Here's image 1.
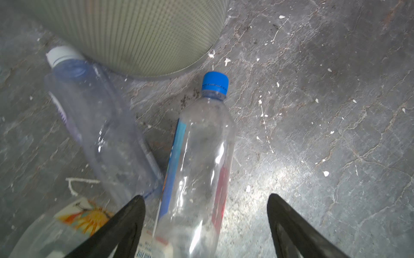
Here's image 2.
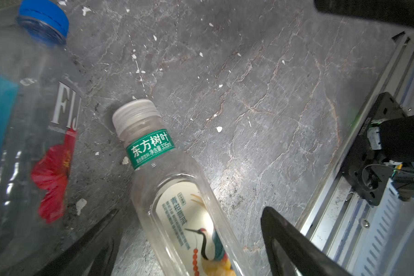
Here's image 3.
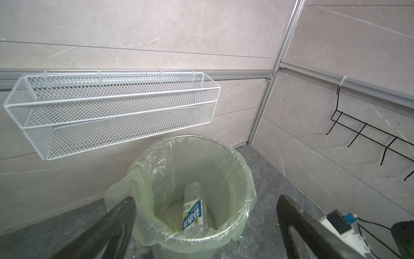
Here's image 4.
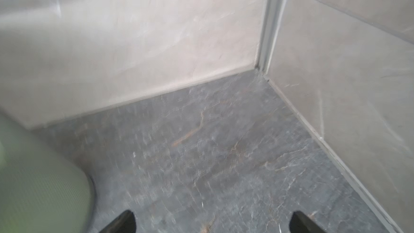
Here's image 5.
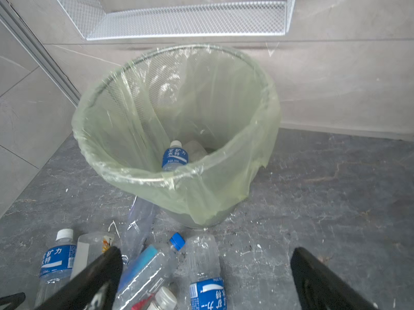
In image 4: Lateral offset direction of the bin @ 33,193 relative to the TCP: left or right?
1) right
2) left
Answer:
2)
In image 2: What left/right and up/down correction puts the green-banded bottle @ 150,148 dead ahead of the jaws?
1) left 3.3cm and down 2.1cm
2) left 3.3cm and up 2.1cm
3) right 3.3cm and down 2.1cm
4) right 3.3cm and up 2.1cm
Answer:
2)
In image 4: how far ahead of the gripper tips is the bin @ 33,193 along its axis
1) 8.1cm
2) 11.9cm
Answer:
1)
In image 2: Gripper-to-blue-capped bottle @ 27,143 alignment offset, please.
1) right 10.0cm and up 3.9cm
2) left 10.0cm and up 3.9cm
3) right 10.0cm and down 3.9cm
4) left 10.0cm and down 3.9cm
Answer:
2)
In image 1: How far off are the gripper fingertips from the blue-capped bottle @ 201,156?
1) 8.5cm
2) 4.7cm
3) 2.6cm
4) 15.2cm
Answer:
2)
